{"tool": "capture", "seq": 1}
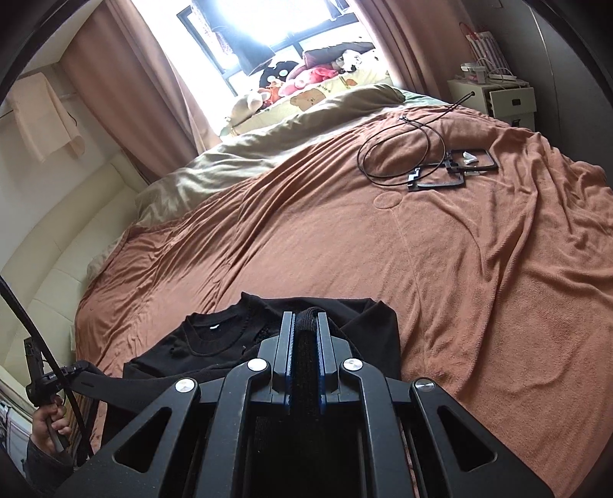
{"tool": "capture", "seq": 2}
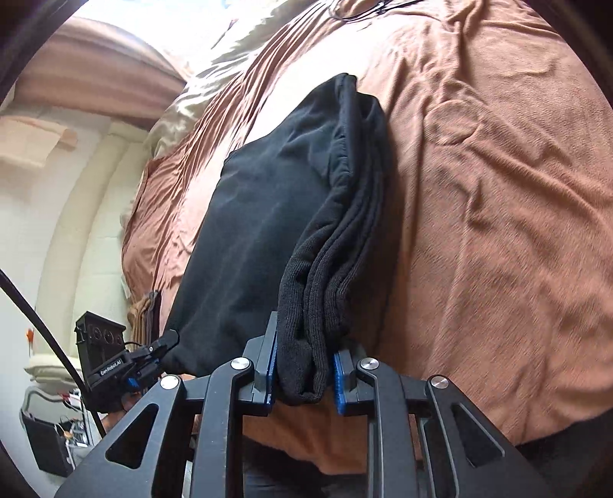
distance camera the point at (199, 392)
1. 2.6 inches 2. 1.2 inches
1.
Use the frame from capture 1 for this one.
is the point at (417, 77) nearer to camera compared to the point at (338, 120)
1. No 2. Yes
1.
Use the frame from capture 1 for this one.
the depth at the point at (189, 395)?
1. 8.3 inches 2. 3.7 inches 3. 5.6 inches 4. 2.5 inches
4.
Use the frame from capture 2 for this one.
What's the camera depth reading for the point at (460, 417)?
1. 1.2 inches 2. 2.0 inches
2.
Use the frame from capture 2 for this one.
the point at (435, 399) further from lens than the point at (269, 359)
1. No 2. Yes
1.
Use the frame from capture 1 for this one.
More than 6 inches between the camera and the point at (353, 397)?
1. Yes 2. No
2.
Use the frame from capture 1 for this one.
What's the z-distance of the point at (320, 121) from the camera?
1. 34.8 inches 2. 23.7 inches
1.
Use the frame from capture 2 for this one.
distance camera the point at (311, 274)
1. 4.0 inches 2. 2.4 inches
1.
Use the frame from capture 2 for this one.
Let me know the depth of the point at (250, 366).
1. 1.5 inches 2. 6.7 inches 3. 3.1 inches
3.
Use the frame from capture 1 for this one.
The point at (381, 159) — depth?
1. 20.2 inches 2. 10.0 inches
1.
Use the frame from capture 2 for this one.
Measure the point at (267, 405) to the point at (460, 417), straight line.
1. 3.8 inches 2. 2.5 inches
2.
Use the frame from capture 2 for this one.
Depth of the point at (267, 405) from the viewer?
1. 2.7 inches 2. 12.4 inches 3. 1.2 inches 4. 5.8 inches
1.
